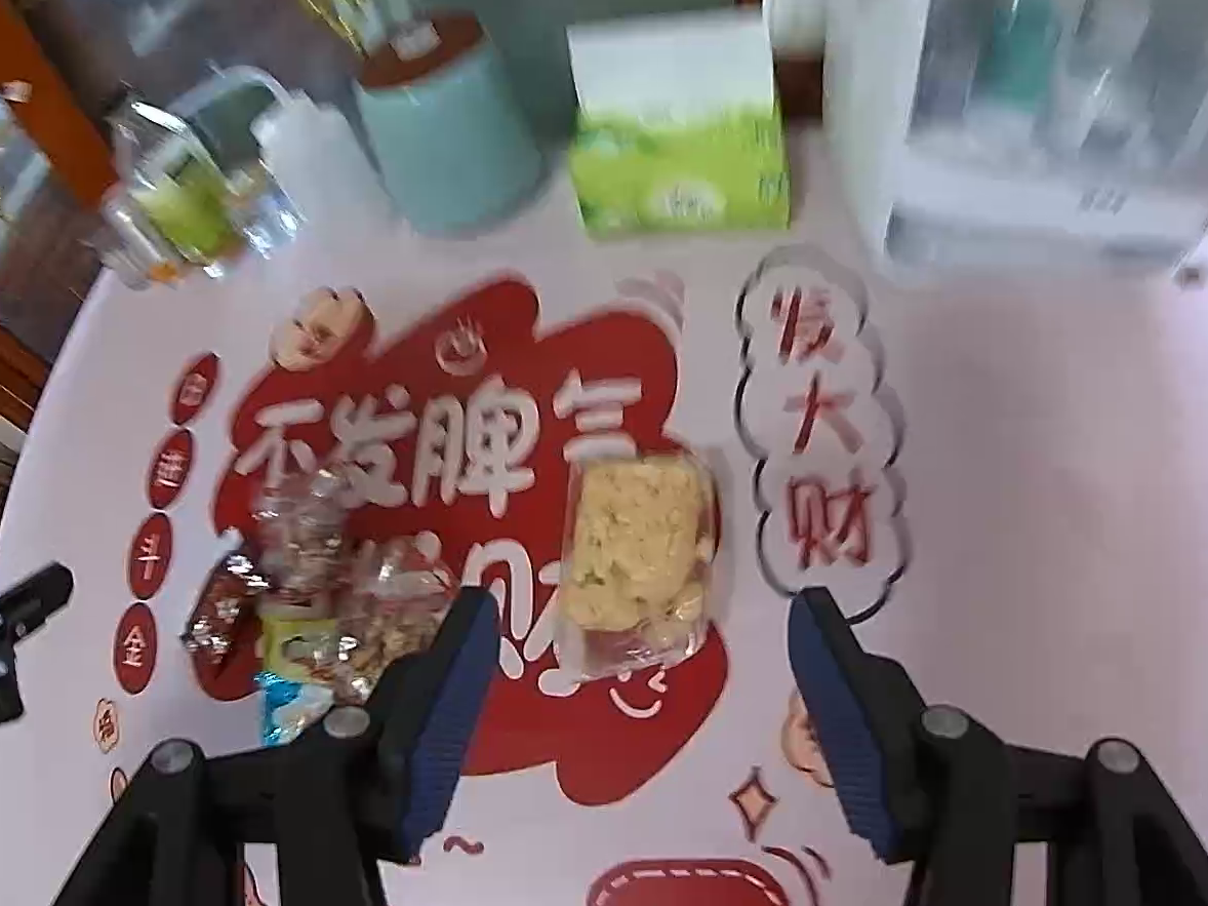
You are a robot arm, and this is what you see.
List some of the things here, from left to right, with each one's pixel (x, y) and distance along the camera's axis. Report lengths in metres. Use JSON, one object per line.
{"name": "clear plastic snack packet", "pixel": [300, 521], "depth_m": 0.295}
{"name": "clear plastic snack packet", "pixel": [395, 600], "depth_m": 0.282}
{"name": "light teal vase", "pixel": [454, 152], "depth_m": 0.356}
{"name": "clear plastic snack packet", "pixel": [639, 543], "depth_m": 0.270}
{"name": "green tissue box", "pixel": [680, 123], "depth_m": 0.339}

